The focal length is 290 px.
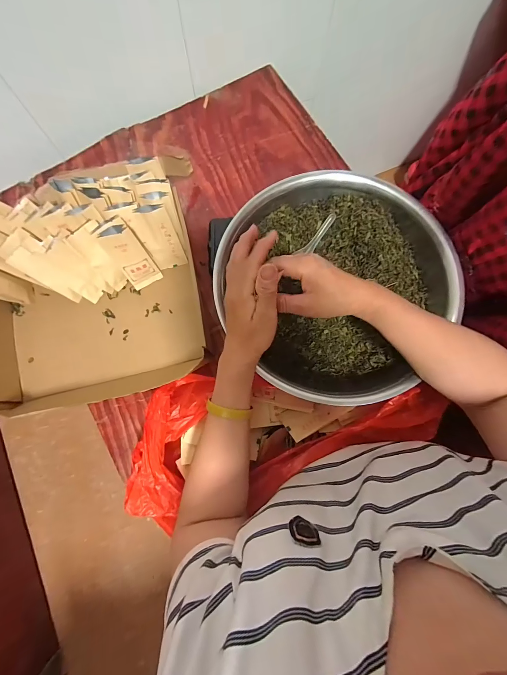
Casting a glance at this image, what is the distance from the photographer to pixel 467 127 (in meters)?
0.35

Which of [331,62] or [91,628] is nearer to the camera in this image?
[91,628]

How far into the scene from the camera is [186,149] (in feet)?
1.82

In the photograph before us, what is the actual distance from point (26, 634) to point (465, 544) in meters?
1.08

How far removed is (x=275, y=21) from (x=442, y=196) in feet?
2.96

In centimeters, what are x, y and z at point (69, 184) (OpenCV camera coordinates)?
(-28.0, -23.4, 44.0)

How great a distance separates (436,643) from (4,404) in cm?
53.3

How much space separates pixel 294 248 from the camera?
0.46m

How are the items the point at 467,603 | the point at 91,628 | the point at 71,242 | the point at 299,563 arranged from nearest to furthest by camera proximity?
the point at 467,603 → the point at 299,563 → the point at 71,242 → the point at 91,628

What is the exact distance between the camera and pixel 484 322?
17.12 inches

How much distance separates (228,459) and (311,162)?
0.54 meters

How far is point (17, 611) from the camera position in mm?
742

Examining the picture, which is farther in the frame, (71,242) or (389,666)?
(71,242)

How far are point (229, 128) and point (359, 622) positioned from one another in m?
0.71

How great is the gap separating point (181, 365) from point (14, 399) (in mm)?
250

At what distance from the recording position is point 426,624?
0.612ft

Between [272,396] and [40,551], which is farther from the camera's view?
[40,551]

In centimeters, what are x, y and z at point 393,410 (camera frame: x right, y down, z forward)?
(18.9, 9.8, 38.9)

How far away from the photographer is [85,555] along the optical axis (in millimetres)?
835

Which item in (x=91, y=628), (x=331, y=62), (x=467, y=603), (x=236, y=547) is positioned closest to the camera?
(x=467, y=603)

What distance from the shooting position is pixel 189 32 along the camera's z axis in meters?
0.82

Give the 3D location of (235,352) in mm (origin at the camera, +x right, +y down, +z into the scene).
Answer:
(-20, 17, 327)

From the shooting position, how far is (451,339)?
0.31 metres
